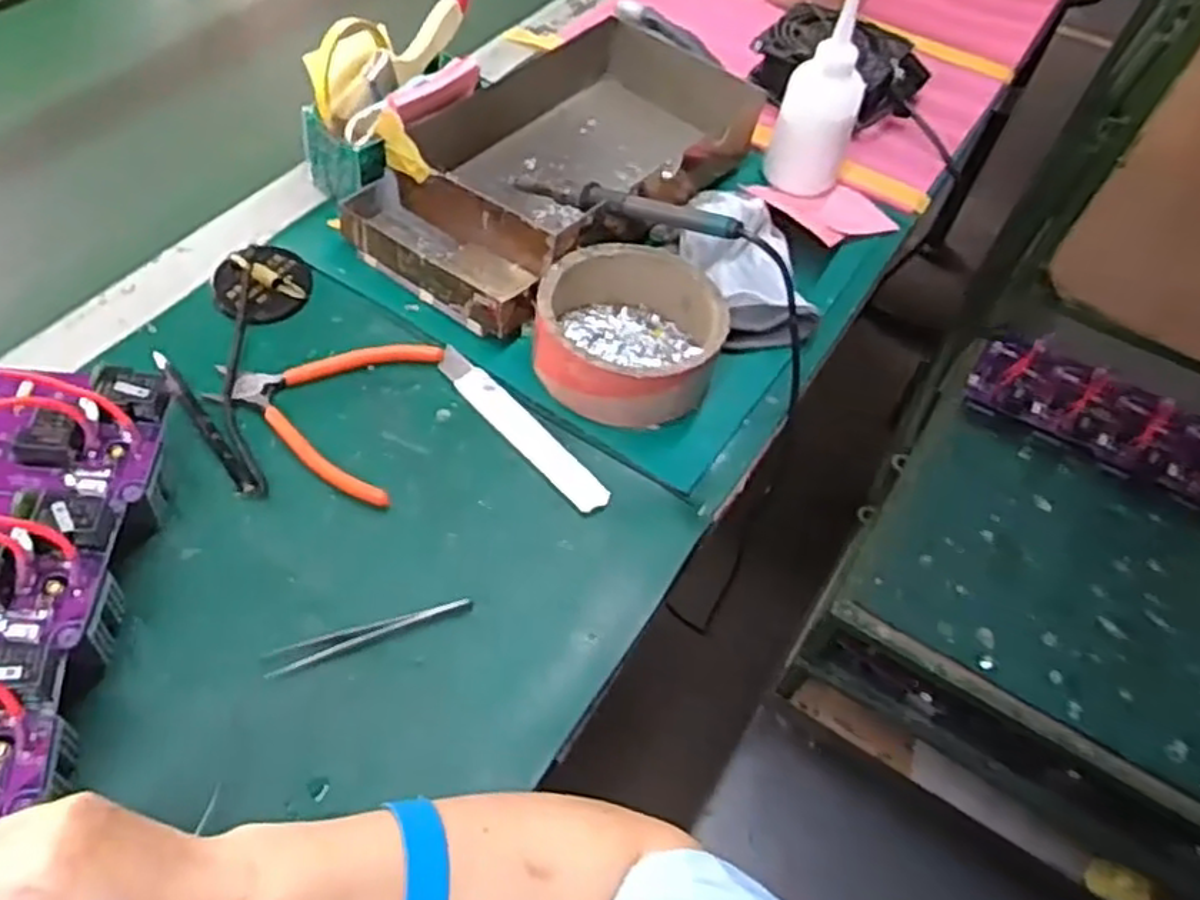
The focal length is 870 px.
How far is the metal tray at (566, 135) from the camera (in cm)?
69.7
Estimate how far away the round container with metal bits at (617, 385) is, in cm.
58.5
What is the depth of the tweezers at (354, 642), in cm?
47.2
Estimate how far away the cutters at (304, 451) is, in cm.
56.3
